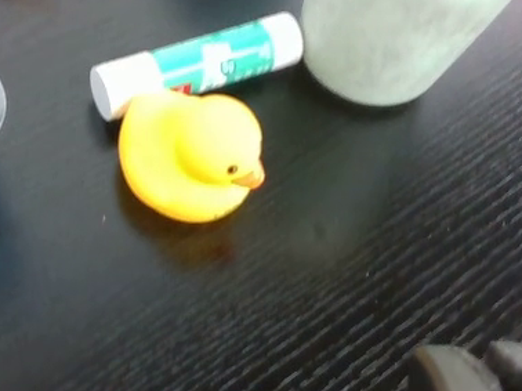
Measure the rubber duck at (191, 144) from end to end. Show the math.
True size ≈ 4.4 cm
Opposite edges: (191, 96), (191, 221)
Apparent size = 221 - 96 = 125 px
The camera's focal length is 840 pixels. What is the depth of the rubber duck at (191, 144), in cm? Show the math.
Depth = focal length * true size / apparent size = 840 * 4.4 / 125 = 29.6 cm
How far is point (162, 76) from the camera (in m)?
0.305
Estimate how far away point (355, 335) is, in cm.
28.0
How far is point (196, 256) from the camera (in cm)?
28.9
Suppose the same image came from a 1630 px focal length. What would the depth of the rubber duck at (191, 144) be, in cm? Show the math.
Depth = focal length * true size / apparent size = 1630 * 4.4 / 125 = 57.4 cm
